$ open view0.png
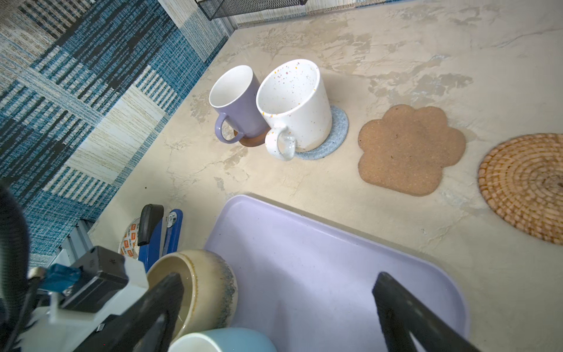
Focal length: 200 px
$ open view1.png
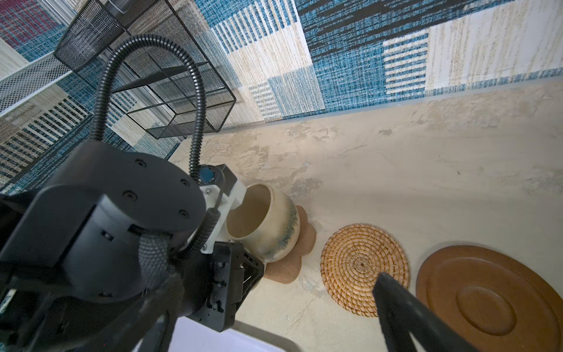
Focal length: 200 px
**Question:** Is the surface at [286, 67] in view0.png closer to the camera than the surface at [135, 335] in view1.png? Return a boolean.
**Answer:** False

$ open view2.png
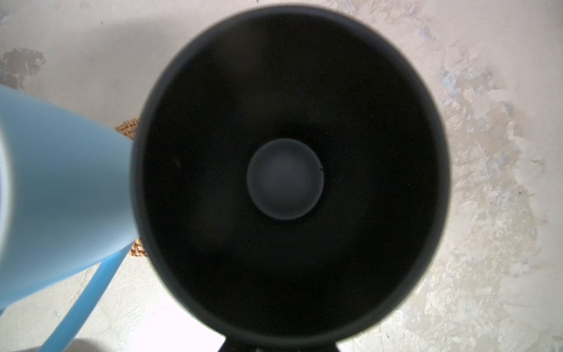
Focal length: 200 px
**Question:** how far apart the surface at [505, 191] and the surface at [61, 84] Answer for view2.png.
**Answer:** 387 mm

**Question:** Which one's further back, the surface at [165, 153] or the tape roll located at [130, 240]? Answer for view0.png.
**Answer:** The surface at [165, 153]

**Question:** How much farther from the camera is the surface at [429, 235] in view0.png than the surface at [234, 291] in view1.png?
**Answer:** 34 mm

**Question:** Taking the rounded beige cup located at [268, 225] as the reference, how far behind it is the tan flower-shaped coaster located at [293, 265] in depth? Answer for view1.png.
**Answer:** 58 mm

